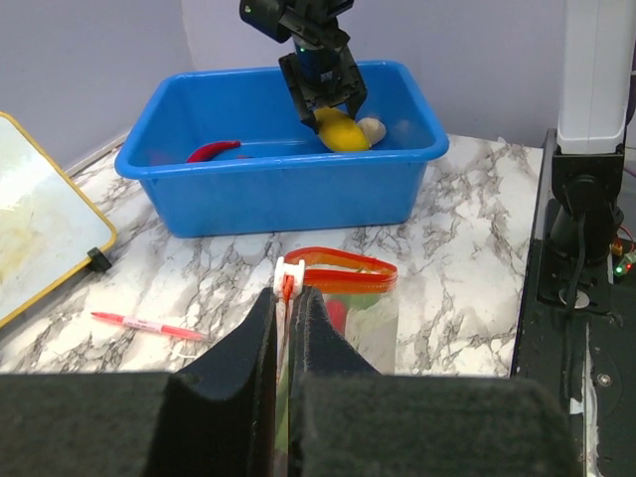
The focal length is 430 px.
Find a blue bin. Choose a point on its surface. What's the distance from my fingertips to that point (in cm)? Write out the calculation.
Where the fingertips would meet: at (289, 297), depth ≈ 14.9 cm
Blue bin: at (302, 188), depth ≈ 51.5 cm
Ahead = object depth - fingertip depth = 51.5 - 14.9 = 36.6 cm
Right of the fingertips ≈ -0.3 cm
Down from the fingertips ≈ -8.5 cm
Total distance = √(ahead² + right² + down²) = √(36.6² + (-0.3)² + (-8.5)²) = 37.6 cm
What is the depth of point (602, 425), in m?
0.365
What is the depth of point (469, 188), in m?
0.639
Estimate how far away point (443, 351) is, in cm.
43.3
